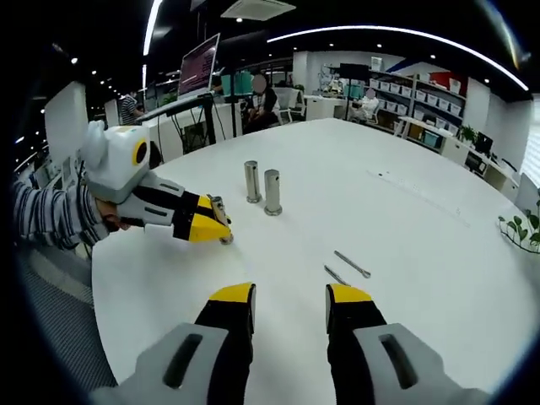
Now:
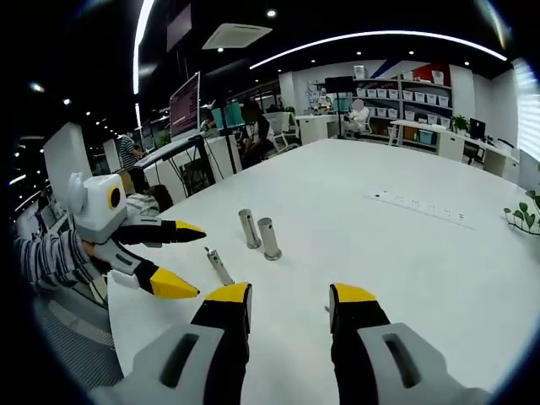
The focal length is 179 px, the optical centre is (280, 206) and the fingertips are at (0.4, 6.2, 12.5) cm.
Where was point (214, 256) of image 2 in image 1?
[218, 202]
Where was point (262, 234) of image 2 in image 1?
[267, 186]
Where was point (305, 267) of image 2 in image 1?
[303, 227]
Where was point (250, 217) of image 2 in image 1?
[255, 169]
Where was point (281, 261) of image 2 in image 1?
[281, 217]
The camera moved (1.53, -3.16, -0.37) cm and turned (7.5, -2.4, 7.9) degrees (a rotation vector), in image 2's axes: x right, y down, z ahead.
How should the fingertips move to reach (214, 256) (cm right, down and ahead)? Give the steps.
In image 1: (218, 202)
Lens distortion: too large to triangulate
Estimated depth: about 19.5 cm
Right of the camera: about -7.8 cm
Down from the camera: about 5.8 cm
From the fingertips = (right, down, depth) - fingertips = (-7.8, 5.8, 19.5) - (0.4, 6.2, 12.5) = (-8.2, -0.4, 7.0) cm
If I closed now, would that point be between the fingertips? no
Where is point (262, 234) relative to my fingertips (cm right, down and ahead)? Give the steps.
In image 1: (267, 186)
Lens distortion: small
Without the rotation = (267, 186) rotated by (-7.5, 2.4, -7.9) degrees = (274, 211)
Parallax in y = 211 - 234 = -23 px
Pixels from centre = 211 - 206 = 5 px
Depth = (focal length * move down - pixels from centre * move ahead) / parallax = (179 * (-3.16) - 5 * (-0.37)) / (-23) = (-565.64 - (-1.85)) / (-23) = -563.79 / (-23) = 24.5 cm
Right of the camera = (x - centre x) * depth / focal length = (262 - 280) * 24.5 / 179 = -2.5 cm
Down from the camera = (y - centre y) * depth / focal length = (234 - 206) * 24.5 / 179 = 3.8 cm
From the fingertips = (right, down, depth) - fingertips = (-2.5, 3.8, 24.5) - (0.4, 6.2, 12.5) = (-2.9, -2.4, 12.0) cm
If I closed now, would that point be between the fingertips? no
